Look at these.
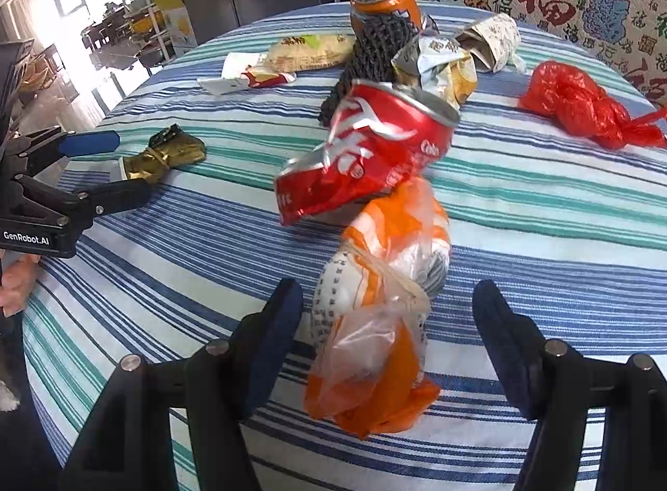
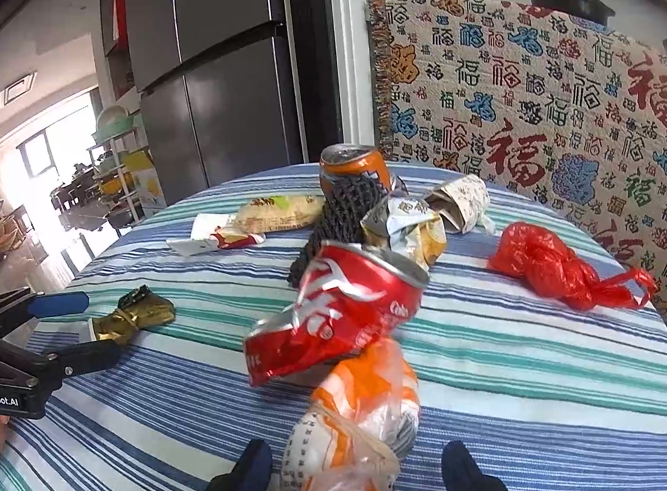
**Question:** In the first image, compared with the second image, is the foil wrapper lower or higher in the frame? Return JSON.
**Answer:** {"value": "higher"}

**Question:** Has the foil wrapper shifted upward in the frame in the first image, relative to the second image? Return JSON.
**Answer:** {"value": "yes"}

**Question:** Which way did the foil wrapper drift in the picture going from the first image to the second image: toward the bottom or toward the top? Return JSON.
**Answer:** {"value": "toward the bottom"}

